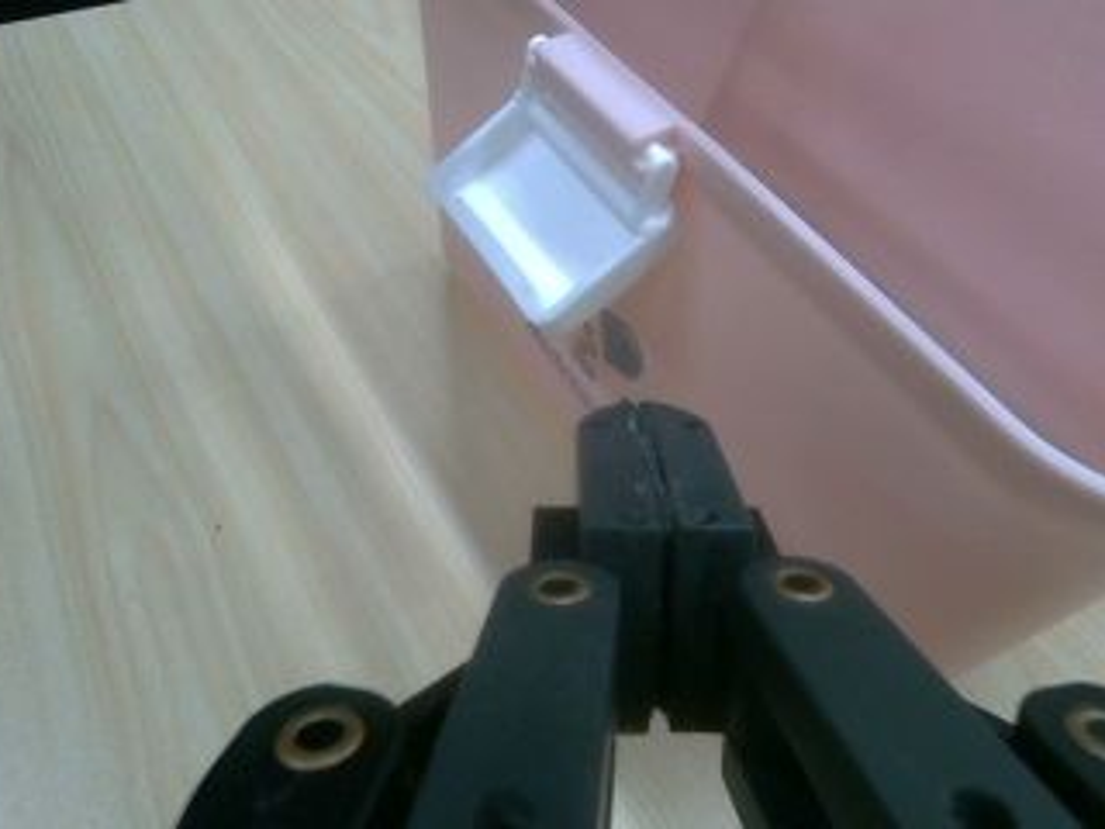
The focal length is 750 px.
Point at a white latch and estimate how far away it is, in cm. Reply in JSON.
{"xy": [550, 184], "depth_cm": 14.1}
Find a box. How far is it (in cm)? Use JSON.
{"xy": [937, 264], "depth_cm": 26.7}
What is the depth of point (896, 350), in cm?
9.9
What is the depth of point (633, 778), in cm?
18.5
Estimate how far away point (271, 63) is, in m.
0.341
